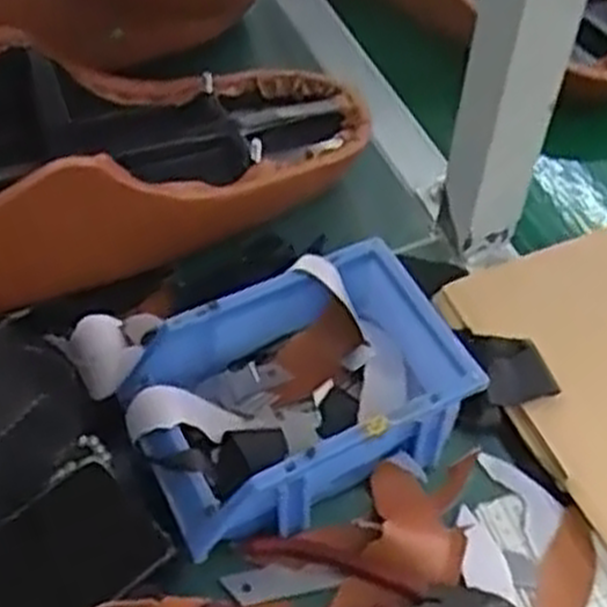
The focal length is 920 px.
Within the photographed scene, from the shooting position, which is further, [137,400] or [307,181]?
[307,181]

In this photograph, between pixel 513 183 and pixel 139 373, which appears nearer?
pixel 139 373

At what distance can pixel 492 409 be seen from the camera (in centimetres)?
57.0

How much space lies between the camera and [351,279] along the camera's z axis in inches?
22.77

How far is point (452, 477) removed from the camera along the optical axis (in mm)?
549

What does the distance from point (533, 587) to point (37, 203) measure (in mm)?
354

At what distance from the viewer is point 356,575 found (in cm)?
51.0

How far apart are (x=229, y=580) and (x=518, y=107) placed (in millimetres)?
324

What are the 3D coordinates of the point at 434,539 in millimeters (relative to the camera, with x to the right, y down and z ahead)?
(74, 133, 524)

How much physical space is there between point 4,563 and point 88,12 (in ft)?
1.367

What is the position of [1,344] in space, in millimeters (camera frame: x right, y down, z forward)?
(-178, 24, 538)

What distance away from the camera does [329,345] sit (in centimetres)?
58.8

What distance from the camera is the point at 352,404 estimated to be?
56.7 cm

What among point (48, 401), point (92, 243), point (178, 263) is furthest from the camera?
point (178, 263)

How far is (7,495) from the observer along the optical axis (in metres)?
0.511

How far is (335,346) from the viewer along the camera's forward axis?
23.15 inches

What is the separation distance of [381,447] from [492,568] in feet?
0.302

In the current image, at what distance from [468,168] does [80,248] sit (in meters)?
0.257

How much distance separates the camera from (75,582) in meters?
0.539

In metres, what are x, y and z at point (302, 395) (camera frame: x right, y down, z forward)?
(0.000, 0.056, 0.563)

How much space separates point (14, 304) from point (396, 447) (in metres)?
0.258

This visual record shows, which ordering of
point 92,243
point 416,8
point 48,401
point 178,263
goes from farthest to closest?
point 416,8 → point 178,263 → point 92,243 → point 48,401
